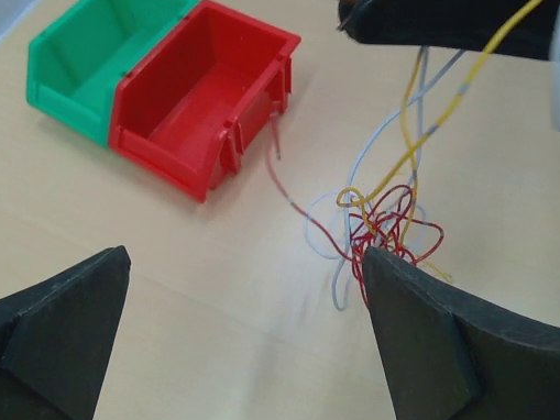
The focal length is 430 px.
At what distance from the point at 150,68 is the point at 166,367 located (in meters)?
0.274

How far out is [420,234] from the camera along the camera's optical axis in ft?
1.312

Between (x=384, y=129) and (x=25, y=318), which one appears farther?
(x=384, y=129)

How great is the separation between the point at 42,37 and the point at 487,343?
1.604 ft

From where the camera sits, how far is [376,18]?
0.427 feet

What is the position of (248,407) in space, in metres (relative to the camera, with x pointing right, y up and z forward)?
(-0.025, -0.155, 0.337)

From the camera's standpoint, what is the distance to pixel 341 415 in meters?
0.333

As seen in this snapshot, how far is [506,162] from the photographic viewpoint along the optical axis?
1.418 ft

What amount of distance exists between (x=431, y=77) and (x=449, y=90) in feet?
0.083

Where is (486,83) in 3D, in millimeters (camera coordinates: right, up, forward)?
(227, 140, 479)

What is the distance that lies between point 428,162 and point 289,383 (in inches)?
9.86

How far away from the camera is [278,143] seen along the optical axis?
451 millimetres

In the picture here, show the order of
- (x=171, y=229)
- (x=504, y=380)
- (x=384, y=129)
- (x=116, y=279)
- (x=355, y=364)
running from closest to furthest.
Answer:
(x=504, y=380) → (x=116, y=279) → (x=355, y=364) → (x=171, y=229) → (x=384, y=129)

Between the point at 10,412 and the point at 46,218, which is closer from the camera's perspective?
the point at 10,412

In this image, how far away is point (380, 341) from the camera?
0.135 m

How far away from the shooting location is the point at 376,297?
13.8cm

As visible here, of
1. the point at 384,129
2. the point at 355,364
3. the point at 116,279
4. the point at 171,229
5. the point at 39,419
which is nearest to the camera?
the point at 39,419

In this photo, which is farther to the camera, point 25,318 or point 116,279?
point 116,279

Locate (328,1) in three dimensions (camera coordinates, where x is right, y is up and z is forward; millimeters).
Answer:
(62, 267, 550)

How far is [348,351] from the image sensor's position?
0.355 m

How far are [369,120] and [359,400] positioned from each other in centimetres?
27.6

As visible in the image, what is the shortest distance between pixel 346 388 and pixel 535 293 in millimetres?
182

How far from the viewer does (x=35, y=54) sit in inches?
16.66
